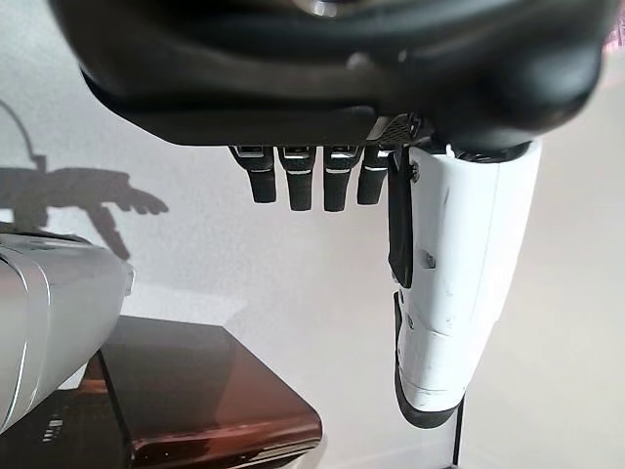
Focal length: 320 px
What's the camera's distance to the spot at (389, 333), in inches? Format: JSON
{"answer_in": 50.1}

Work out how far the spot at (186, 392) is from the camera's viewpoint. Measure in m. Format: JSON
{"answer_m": 0.414}

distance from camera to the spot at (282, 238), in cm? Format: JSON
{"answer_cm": 89.4}

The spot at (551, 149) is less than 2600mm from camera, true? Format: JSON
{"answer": true}

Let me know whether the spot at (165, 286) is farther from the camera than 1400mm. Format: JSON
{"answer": false}

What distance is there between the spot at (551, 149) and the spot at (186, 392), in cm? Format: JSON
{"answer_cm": 211.7}

